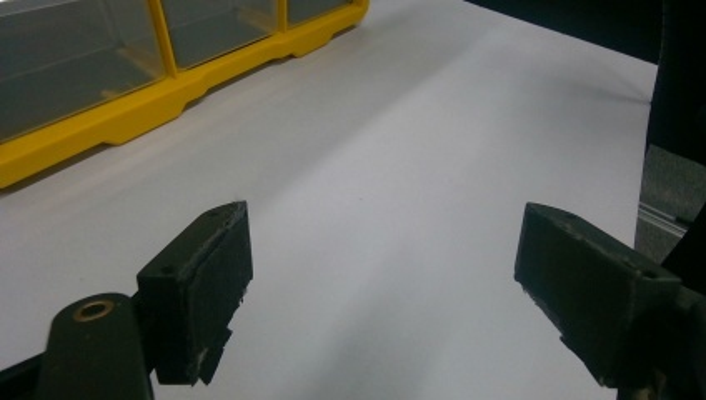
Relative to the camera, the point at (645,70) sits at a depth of 46 cm.
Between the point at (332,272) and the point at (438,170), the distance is 12 cm.
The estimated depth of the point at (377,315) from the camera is 20 cm.
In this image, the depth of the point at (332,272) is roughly 21 cm.
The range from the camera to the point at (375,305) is 20 cm.
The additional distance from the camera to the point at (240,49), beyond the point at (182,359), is 25 cm.
